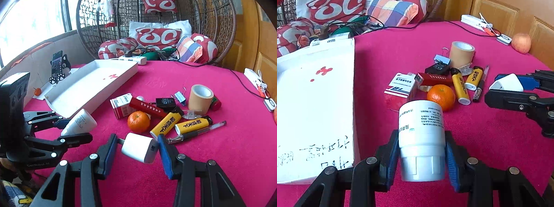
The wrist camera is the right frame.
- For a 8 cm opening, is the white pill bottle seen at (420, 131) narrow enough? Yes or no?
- yes
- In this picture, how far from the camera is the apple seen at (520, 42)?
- 39.4 cm
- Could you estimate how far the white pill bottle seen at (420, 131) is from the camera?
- 9.4 cm
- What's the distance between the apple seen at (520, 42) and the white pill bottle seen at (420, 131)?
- 53.2 cm
